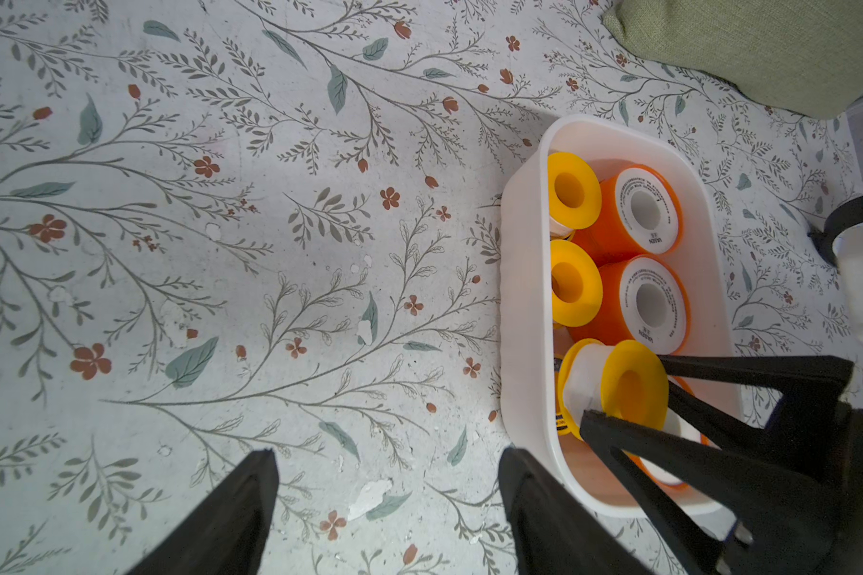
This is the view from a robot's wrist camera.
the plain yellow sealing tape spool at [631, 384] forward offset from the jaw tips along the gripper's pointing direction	2.9in.
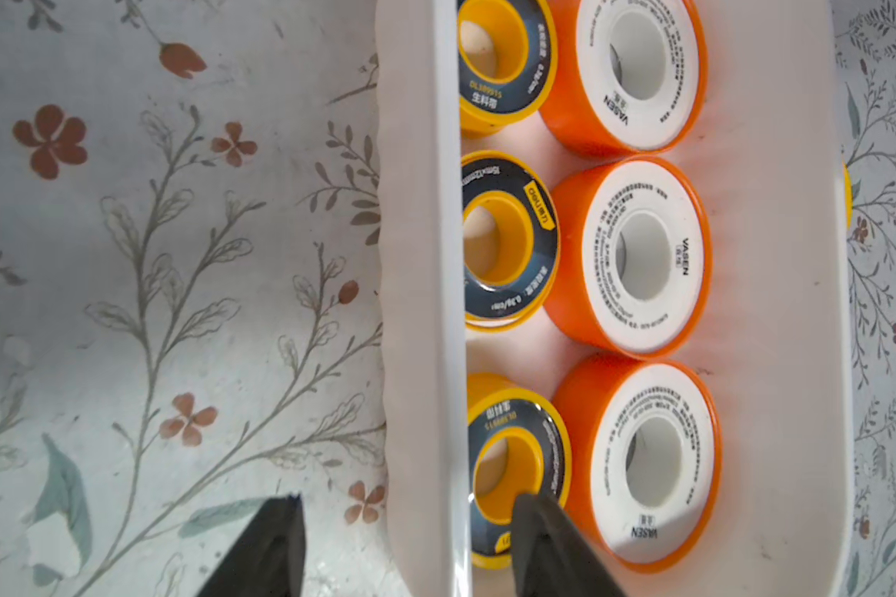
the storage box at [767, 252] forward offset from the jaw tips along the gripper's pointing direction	4.5in.
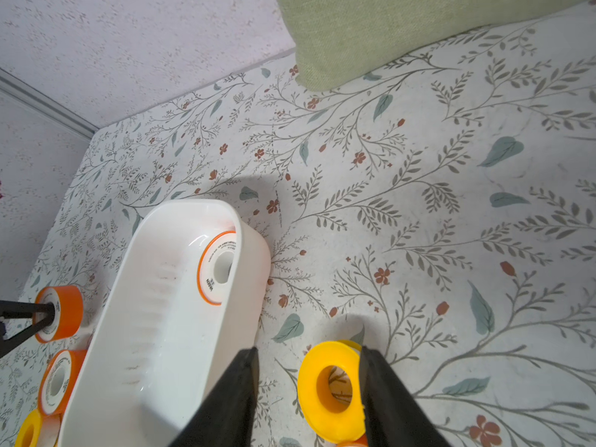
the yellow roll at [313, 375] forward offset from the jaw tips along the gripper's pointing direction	2.3in.
